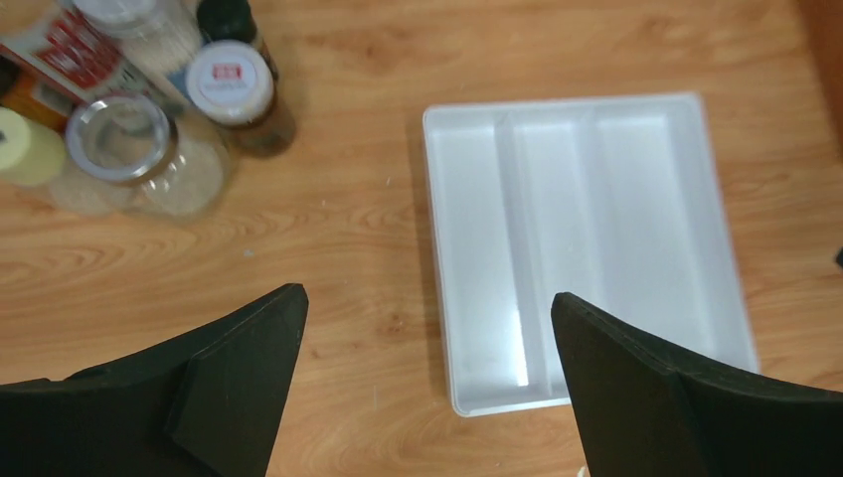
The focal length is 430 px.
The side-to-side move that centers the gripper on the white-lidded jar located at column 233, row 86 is 15 cm left.
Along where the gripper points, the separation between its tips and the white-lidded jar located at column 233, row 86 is 21 cm.
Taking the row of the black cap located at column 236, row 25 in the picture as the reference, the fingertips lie below it.
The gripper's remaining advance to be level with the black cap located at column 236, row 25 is 25 cm.
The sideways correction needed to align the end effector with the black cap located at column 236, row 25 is 15 cm left.
